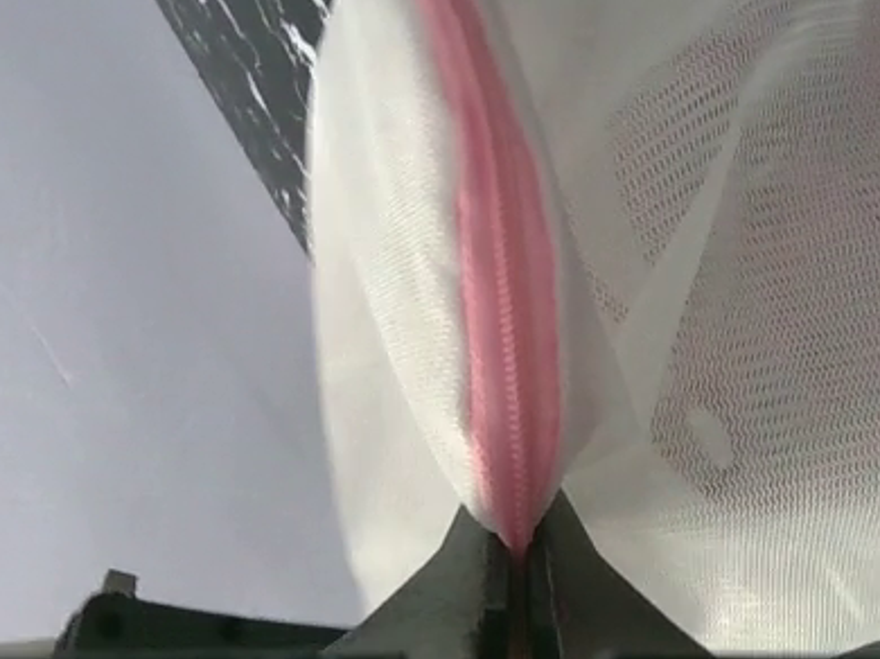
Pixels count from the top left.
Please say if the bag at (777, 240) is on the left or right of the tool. Right
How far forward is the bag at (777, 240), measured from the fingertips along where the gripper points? 0.038 m
